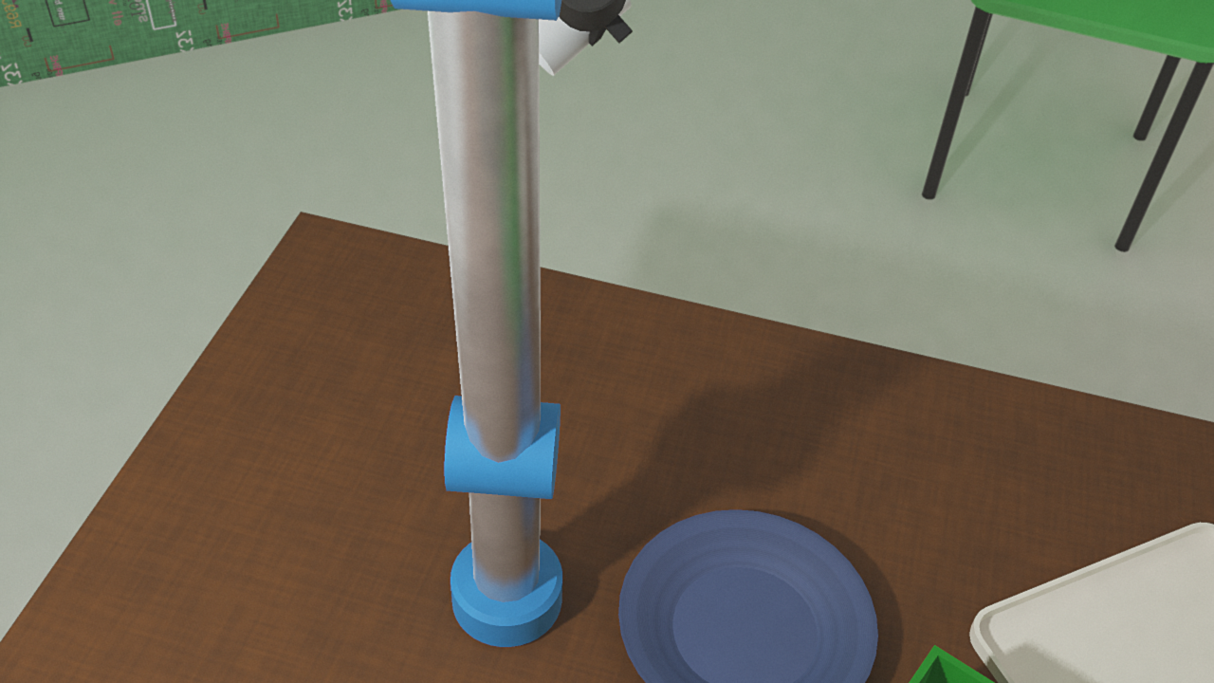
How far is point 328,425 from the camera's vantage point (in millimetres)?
1014

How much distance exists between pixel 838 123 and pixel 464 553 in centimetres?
202.3

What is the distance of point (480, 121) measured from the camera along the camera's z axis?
21.49 inches

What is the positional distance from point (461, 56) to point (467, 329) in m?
0.184

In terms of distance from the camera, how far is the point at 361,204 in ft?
8.160

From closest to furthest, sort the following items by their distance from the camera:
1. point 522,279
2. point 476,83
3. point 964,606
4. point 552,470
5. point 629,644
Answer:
point 476,83 → point 522,279 → point 552,470 → point 629,644 → point 964,606

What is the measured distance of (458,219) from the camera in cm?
60.2

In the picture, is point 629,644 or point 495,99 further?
point 629,644

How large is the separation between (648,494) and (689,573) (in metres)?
0.079

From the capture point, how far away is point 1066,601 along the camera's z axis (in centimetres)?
92.9

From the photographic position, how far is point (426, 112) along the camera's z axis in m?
2.697

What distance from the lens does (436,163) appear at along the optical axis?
2582mm

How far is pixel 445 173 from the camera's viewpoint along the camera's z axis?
588 millimetres

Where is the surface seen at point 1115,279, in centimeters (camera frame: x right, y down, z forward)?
(96.1, -11.7, 243.6)

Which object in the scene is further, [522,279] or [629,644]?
[629,644]

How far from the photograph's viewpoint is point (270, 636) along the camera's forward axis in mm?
884

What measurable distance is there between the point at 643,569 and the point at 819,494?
6.41 inches

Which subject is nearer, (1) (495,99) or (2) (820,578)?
(1) (495,99)

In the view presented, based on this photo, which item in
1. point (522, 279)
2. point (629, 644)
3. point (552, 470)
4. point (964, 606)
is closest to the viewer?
point (522, 279)

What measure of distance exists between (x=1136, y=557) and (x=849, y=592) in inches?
9.00

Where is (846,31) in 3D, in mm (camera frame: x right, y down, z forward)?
(553, -715, 2978)

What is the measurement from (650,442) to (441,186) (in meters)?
1.606

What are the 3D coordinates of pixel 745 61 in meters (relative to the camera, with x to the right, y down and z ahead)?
(0.310, -0.625, 2.878)
